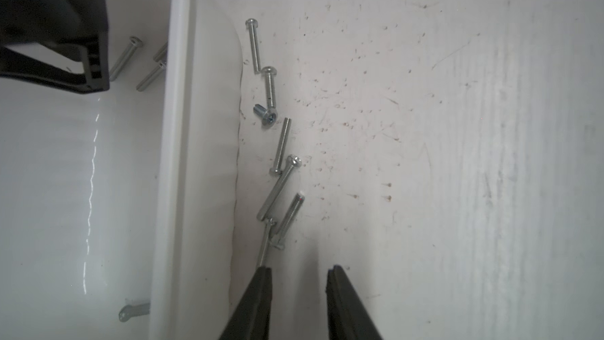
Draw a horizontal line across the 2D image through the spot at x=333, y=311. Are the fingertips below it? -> no
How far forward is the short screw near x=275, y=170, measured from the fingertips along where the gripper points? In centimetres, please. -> 5.7 cm
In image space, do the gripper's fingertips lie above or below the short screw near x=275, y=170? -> below
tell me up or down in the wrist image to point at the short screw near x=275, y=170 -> up
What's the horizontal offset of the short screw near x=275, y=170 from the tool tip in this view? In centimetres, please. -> left 1.5 cm
